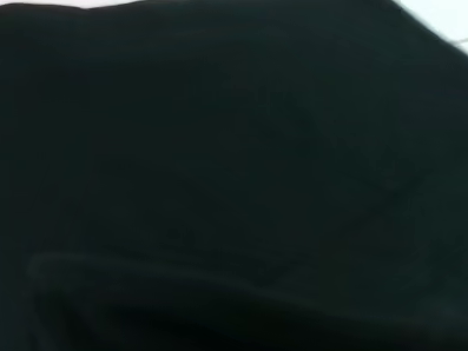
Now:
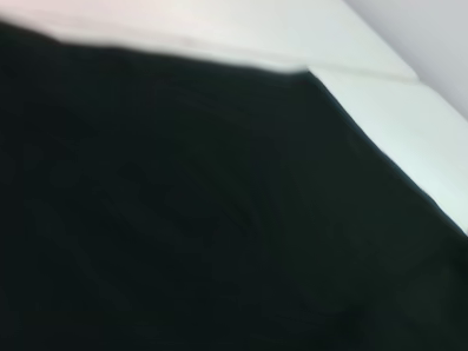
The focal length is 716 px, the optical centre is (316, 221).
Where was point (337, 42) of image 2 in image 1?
out of view
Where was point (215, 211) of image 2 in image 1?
[419, 273]
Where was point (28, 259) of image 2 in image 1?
out of view
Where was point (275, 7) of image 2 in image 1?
out of view
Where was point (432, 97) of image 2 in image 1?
out of view
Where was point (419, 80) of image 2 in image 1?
out of view
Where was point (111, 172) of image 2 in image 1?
[300, 260]
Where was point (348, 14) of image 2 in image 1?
out of view
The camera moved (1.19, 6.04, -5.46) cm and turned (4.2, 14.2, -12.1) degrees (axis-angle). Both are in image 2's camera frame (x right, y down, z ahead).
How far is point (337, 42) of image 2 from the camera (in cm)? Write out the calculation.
Same point in image 1: out of view, so can't triangulate
Estimated depth ~ 87.7 cm
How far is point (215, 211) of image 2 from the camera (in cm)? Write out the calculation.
Same point in image 1: (419, 273)
Lens distortion: small
With the camera's turn undone = (419, 273) rotated by (-4.2, -14.2, 12.1) degrees = (223, 328)
Disparity in y = 328 - 211 = 117 px
Pixels from centre = 328 - 221 = 107 px
Depth = (focal length * move down - pixels from centre * move ahead) / disparity = (716 * 6.04 - 107 * (-5.46)) / 117 = (4324.64 - (-584.22)) / 117 = 4908.86 / 117 = 42.0 cm
